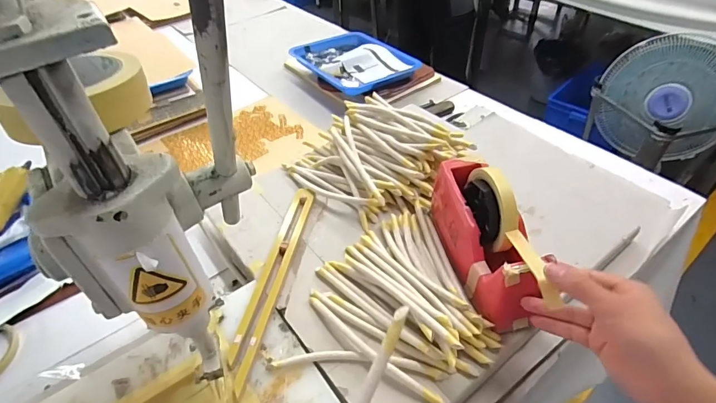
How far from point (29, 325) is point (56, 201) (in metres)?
0.44

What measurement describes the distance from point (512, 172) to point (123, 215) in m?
0.56

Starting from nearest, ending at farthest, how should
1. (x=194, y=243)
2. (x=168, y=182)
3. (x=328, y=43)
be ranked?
(x=168, y=182)
(x=194, y=243)
(x=328, y=43)

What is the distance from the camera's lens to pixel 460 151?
0.64m

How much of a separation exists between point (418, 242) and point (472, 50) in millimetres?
1709

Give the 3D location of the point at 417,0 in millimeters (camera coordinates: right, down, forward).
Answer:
(259, -867, 1800)

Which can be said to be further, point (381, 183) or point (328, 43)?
point (328, 43)

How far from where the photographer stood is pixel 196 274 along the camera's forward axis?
325 mm

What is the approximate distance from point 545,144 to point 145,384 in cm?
69.8

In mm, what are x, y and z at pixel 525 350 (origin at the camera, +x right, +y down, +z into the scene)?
(188, 168, 469)

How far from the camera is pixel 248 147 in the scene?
81.8 cm

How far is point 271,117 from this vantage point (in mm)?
899

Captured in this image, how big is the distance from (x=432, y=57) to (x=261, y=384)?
1.79 metres

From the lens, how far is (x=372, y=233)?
1.870ft

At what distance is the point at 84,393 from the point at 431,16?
6.045 ft

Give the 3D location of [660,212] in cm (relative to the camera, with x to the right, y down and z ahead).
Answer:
(43.0, 1.6, 59.2)

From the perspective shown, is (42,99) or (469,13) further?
(469,13)

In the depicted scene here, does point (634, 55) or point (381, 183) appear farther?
point (634, 55)

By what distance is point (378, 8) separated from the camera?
234.8 centimetres

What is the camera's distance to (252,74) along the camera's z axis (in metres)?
1.03

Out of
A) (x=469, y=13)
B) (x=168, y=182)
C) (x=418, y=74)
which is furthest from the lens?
(x=469, y=13)

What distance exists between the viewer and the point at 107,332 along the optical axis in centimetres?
54.6

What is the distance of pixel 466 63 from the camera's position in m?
2.00
